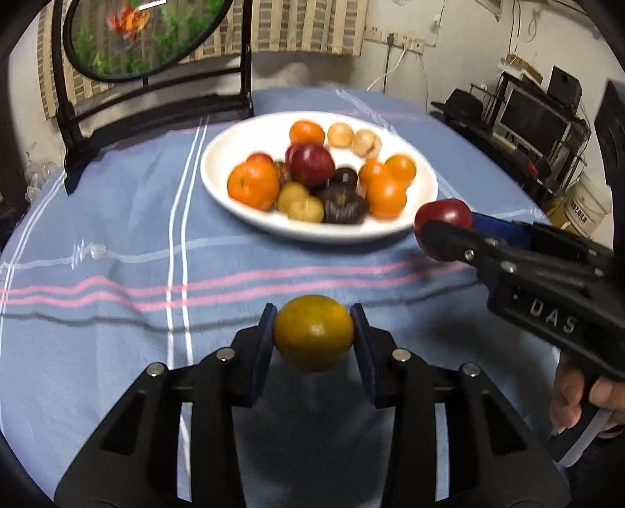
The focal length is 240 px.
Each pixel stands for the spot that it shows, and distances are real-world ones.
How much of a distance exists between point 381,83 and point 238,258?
3.767 feet

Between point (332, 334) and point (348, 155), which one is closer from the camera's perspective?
point (332, 334)

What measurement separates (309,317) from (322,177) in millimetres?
123

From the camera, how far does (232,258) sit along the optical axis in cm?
17.9

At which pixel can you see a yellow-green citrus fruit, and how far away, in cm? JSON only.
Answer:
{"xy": [313, 332], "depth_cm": 9.5}

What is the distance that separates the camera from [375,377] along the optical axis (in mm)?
69

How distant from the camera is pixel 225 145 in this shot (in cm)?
25.4

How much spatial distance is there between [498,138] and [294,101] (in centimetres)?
97.9

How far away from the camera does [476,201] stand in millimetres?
255

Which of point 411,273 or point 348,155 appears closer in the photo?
point 411,273

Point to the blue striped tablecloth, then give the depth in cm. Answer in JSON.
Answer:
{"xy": [117, 242], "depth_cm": 17.7}

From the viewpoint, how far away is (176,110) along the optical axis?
0.30m

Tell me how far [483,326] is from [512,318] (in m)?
0.12

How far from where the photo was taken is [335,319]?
0.10 meters

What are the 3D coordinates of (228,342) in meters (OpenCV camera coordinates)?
(-0.053, 0.060, 0.139)

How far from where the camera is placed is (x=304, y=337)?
3.72 inches

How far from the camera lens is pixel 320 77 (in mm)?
862

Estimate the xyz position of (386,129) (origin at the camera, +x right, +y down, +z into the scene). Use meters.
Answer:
(0.123, -0.197, 0.352)

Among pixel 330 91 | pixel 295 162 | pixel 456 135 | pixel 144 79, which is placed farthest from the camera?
pixel 330 91
